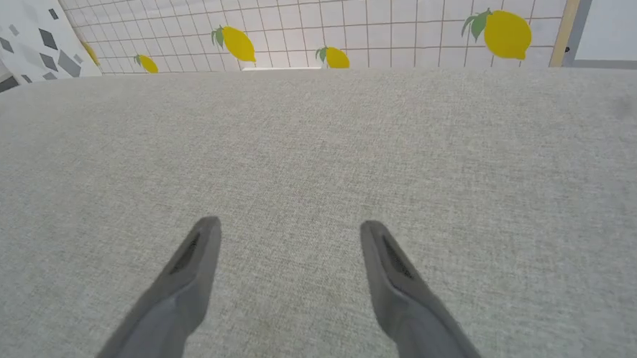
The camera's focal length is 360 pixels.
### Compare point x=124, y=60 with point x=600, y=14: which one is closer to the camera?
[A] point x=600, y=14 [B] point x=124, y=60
[A]

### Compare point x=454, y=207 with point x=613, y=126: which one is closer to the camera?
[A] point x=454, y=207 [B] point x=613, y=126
[A]

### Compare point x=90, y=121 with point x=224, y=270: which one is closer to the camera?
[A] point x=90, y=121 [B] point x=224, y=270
[B]

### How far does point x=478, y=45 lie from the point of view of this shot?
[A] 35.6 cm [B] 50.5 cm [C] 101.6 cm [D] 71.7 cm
[D]

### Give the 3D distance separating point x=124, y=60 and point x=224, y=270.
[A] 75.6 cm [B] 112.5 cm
[B]

